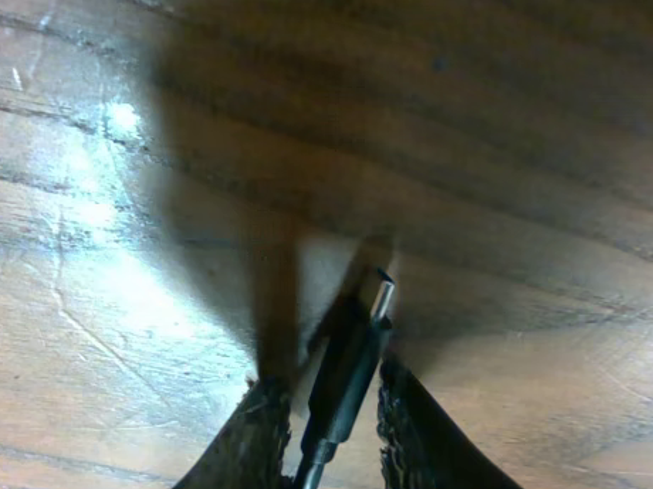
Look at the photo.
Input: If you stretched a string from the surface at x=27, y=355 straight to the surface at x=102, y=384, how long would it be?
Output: about 1.5 cm
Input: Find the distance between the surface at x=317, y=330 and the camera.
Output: about 8.9 cm
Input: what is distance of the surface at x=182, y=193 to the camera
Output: about 7.1 cm
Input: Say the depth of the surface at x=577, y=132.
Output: about 7.0 cm
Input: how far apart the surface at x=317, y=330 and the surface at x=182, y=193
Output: about 3.7 cm
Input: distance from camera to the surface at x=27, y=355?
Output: about 8.7 cm
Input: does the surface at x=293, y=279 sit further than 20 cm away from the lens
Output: no
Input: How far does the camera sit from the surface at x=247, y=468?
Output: about 6.3 cm
